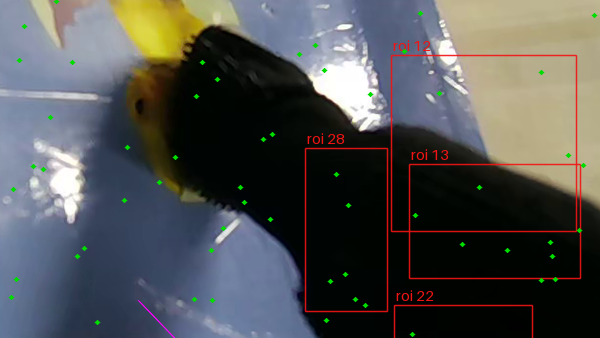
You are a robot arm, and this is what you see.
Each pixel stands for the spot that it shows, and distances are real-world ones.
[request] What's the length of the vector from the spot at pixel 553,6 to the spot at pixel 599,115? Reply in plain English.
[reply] Roughly 104 millimetres in a straight line.
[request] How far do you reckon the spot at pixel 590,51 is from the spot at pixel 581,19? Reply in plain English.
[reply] 30 millimetres or so.
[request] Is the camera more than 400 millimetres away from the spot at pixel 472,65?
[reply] Yes.
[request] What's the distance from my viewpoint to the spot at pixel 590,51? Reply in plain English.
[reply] That's 532 millimetres.
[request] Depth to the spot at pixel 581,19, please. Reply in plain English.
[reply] Looks like 537 millimetres.
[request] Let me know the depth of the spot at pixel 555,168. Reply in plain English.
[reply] Estimated at 517 millimetres.
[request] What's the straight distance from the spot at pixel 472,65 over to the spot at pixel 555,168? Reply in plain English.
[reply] I'd say 110 millimetres.
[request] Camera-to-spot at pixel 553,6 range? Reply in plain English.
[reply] Estimated at 539 millimetres.
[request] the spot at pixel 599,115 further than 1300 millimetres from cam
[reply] No.
